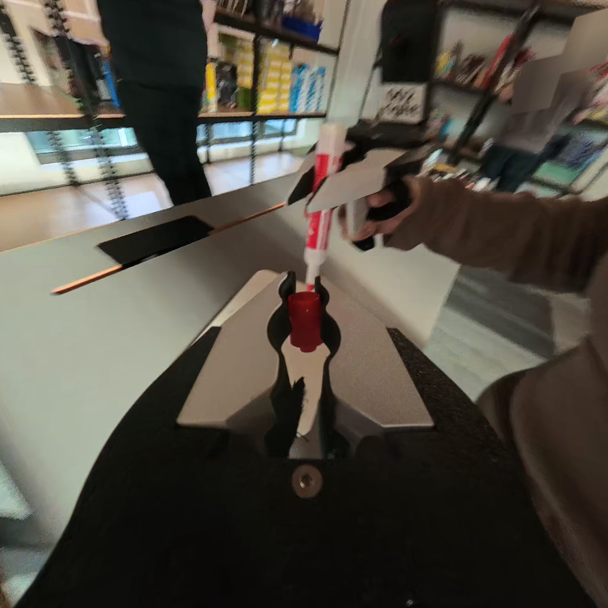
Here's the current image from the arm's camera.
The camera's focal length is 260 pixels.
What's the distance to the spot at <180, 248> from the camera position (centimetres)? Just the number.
61.3
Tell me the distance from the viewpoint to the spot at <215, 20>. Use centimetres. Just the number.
158.4
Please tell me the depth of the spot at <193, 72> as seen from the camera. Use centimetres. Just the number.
110.6
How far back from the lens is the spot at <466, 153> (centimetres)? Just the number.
277.6
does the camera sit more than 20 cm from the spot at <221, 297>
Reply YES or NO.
YES
